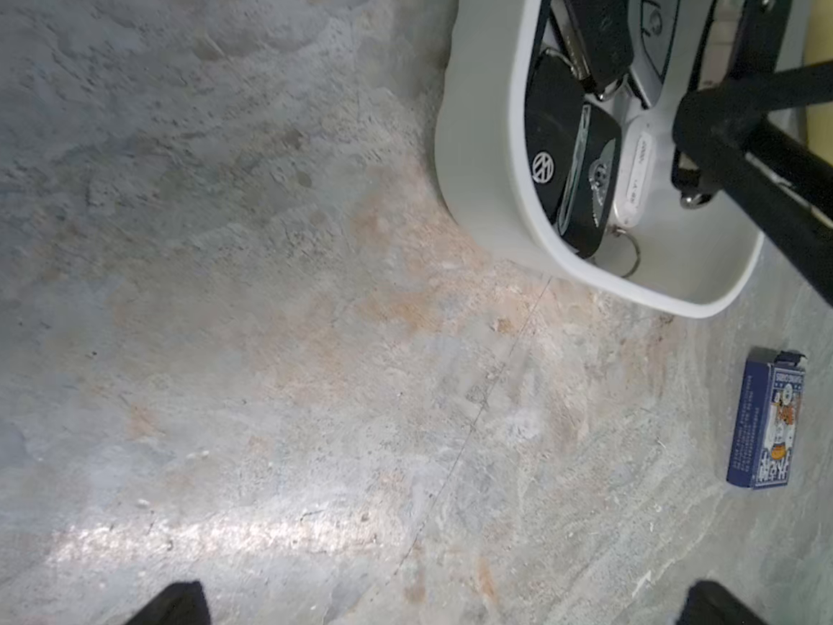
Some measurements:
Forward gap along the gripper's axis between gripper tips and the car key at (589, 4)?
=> Roughly 19.1 centimeters
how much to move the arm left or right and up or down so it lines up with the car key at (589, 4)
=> Right by 6.7 centimeters; up by 11.1 centimeters
